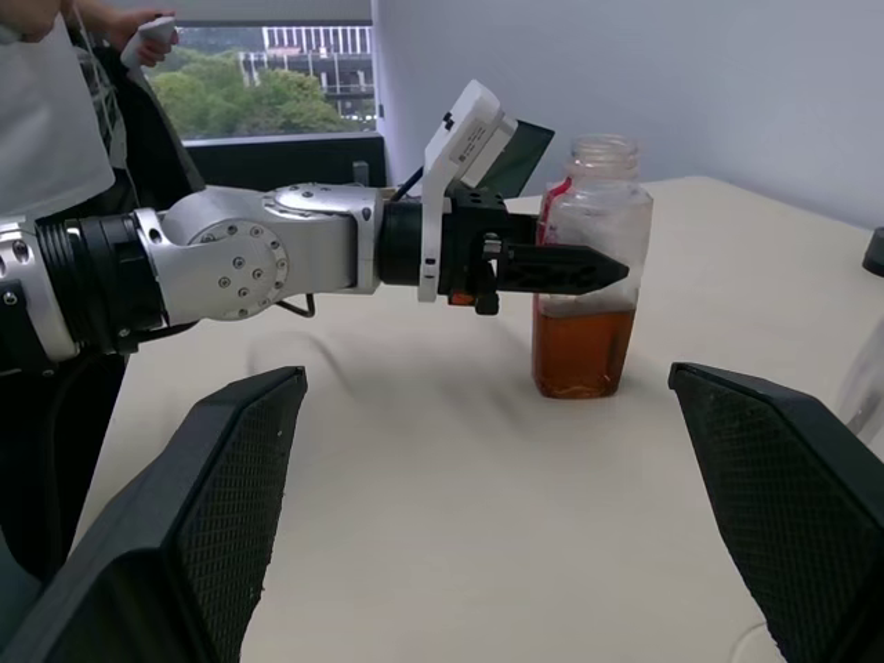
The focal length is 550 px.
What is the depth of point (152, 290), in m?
0.273
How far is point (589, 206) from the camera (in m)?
0.307
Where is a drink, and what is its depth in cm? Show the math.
Pixel: (583, 346)
Edge pixels: (579, 398), (603, 136)
Apparent size = √((603 - 579)² + (398 - 136)²) = 263 px
Real size ≈ 16.6 cm
Depth = focal length · real size / apparent size = 550 · 16.6 / 263 = 34.7 cm
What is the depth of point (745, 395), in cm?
8.1
